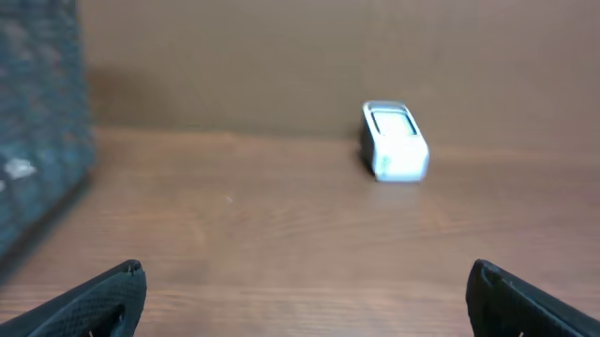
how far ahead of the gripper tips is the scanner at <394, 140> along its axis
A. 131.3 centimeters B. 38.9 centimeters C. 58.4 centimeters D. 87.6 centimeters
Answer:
B.
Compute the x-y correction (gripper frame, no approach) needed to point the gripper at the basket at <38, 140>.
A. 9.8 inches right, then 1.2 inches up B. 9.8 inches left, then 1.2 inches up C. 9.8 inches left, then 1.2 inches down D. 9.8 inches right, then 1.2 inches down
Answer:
C.
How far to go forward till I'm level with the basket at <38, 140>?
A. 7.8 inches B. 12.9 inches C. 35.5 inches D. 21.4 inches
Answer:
A.
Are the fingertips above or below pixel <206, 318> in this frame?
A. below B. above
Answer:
B.
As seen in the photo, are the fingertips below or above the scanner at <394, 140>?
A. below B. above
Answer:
A.
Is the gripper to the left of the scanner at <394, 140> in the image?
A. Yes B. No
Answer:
A.
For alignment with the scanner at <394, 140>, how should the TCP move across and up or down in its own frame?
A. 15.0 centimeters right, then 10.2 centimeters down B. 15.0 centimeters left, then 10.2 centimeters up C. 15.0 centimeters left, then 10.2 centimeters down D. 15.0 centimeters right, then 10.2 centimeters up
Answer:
A.
